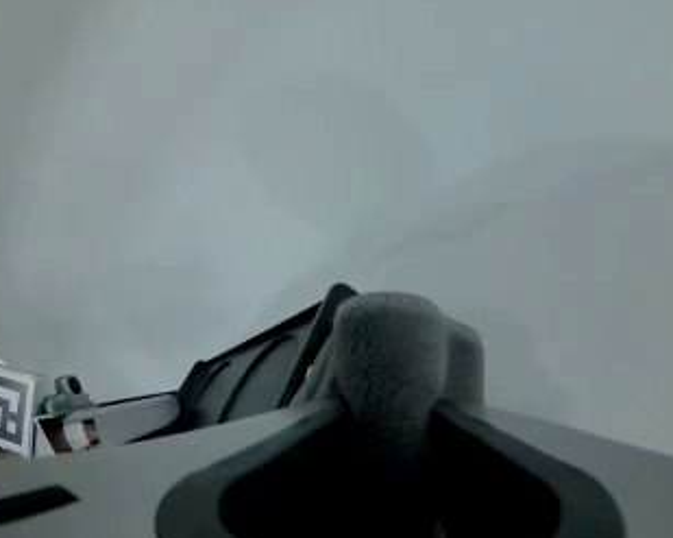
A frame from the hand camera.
The surface at (236, 271) to the surface at (541, 131), how far?
57 cm

The surface at (290, 153) to the surface at (321, 240), how far?
15 cm

The surface at (201, 144) to the surface at (88, 229), how far?
29 cm

How far is the surface at (290, 153) from where the picture was taken?
48 cm

Where along the depth axis is the surface at (201, 144), counting from the camera?
48 cm

How do the surface at (88, 229) and the surface at (541, 131) compare, which is closer to the camera?
the surface at (541, 131)

what depth is the surface at (236, 271) at
58 cm

Find the distance between the surface at (186, 59) and the camera.
42 cm

